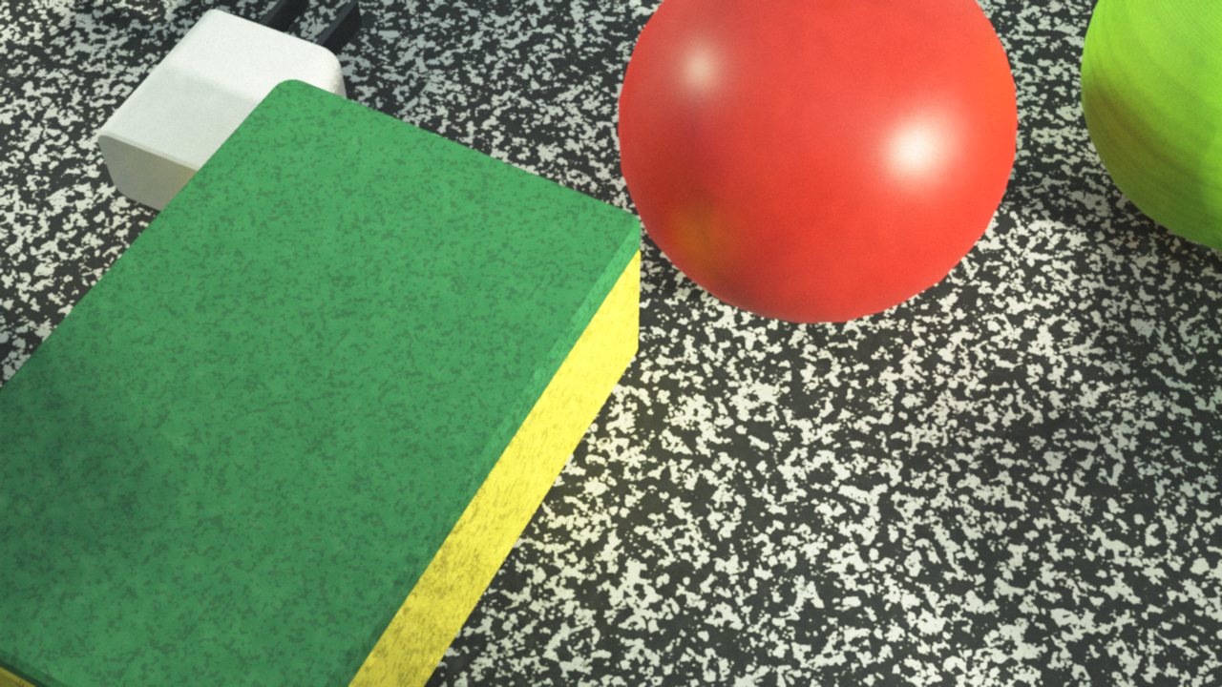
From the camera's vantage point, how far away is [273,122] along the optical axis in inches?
10.37

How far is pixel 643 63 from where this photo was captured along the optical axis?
0.256m

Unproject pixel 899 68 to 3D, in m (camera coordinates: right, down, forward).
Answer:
(0.043, -0.041, 0.239)

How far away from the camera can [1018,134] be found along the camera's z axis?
1.017ft

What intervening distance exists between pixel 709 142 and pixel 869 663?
8.3 centimetres

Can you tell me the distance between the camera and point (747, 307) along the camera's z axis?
0.265 meters

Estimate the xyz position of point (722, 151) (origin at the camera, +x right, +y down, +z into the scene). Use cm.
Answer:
(1.7, -2.9, 24.2)

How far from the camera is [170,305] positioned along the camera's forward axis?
9.50 inches

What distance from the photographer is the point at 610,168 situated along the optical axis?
30.5 cm

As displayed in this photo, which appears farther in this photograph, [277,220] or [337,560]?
[277,220]

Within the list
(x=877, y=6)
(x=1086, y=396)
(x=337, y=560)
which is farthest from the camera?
(x=1086, y=396)

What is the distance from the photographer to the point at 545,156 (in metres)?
0.306

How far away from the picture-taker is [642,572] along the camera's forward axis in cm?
25.4

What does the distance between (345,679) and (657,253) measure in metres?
0.112

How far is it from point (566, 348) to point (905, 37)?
2.73 inches

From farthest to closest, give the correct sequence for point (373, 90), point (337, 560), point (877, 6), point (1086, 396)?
point (373, 90) → point (1086, 396) → point (877, 6) → point (337, 560)

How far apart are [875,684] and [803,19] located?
0.102 meters

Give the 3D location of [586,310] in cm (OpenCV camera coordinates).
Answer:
(-0.4, -0.5, 24.2)

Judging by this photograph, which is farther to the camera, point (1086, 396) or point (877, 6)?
point (1086, 396)

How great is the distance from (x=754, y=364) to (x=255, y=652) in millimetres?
106

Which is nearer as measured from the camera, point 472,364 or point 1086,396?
point 472,364

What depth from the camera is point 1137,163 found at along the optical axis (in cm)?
27.0

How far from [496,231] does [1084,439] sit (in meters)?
0.105
